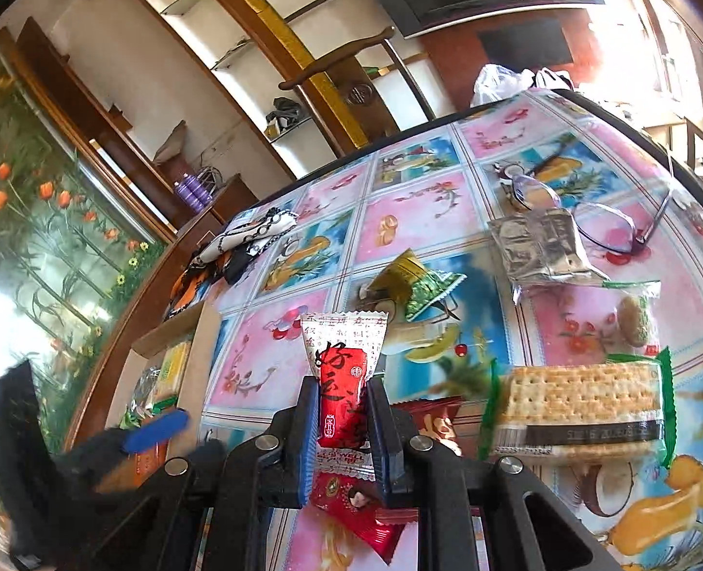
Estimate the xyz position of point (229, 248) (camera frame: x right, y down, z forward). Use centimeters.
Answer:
(-19.8, -6.3, 45.4)

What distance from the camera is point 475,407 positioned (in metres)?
0.148

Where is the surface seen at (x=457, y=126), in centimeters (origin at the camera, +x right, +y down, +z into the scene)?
(17.6, -26.6, 42.1)

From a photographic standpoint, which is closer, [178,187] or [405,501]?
[405,501]

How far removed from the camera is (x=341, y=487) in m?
0.136

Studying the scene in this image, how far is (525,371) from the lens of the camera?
0.420ft

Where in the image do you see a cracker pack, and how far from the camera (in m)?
(581, 409), 0.098 m

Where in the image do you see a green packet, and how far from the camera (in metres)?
(416, 284), 0.206 metres

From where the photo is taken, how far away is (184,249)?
1327 millimetres

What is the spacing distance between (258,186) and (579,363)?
1854 millimetres

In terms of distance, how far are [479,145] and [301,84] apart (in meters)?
0.853

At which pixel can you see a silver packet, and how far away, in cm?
[542, 250], 16.3 cm

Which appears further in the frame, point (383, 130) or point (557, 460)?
point (383, 130)

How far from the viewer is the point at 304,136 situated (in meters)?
1.399

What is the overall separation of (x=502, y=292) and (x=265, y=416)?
0.679 feet

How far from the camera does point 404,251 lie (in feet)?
0.896

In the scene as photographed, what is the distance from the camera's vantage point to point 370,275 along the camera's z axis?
0.273 metres

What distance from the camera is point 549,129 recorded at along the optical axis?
10.62 inches

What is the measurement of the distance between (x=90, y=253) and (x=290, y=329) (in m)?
1.310

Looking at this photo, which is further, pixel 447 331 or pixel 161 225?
pixel 161 225
